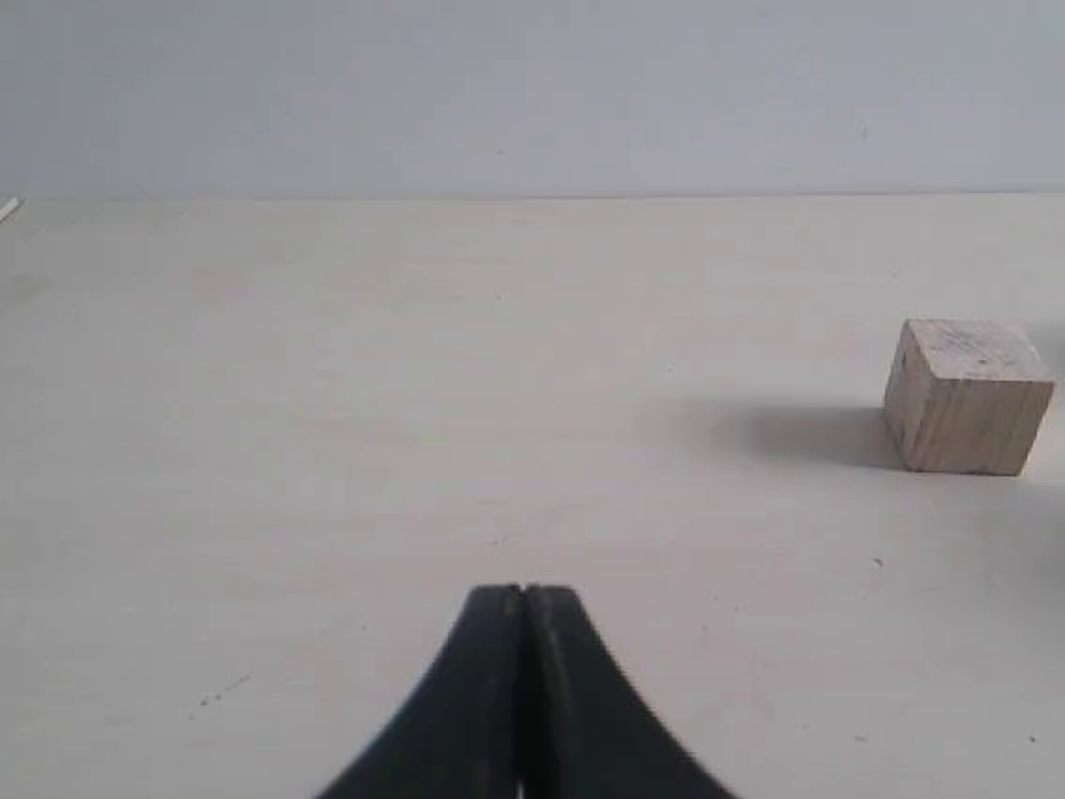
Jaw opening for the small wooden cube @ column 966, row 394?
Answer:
The true width of the small wooden cube @ column 966, row 394 is 7.2 centimeters.
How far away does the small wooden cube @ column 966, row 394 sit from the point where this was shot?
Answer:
The camera is separated from the small wooden cube @ column 966, row 394 by 38.6 centimeters.
